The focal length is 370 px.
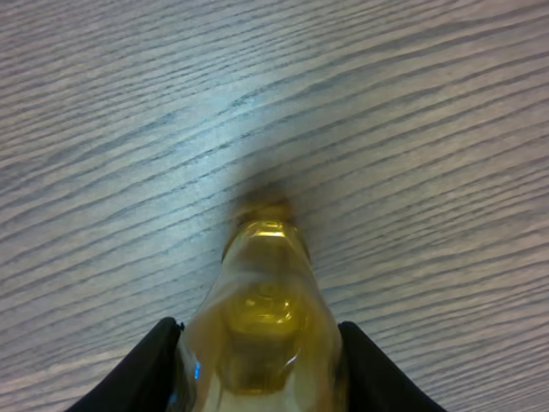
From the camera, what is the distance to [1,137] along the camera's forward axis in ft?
0.658

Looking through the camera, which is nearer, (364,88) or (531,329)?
(364,88)

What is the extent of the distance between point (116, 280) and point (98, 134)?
8.4 cm

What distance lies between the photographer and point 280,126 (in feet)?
0.683

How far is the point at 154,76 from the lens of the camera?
0.201m

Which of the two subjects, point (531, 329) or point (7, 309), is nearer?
point (7, 309)

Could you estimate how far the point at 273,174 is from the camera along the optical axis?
0.694ft

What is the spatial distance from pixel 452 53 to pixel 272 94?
0.104 metres

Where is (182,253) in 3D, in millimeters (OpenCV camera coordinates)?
(-53, 28, 215)

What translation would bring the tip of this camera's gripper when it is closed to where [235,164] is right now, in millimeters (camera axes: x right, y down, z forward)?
(-21, -58, 115)

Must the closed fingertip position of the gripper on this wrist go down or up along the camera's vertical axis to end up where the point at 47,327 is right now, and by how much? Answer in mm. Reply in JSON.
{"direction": "down", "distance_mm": 38}

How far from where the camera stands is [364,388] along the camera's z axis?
0.236 ft

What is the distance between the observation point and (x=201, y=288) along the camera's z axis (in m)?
0.218

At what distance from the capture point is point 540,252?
0.227 metres

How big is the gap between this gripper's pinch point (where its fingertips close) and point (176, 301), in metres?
0.138

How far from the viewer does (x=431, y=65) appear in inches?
8.19

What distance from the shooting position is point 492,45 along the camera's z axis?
0.208m

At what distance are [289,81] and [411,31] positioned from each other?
0.073 metres

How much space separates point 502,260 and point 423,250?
0.166 feet

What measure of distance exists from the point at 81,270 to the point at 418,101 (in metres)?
0.216

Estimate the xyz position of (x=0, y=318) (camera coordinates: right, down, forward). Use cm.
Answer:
(-16.1, 6.6, 21.4)

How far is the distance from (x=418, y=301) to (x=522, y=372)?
87 mm

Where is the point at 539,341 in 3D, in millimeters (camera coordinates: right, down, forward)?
(168, 86, 236)

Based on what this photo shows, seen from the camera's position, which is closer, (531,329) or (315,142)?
(315,142)

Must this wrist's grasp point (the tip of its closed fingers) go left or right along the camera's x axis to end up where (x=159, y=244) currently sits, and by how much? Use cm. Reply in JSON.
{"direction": "left", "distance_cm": 6.5}
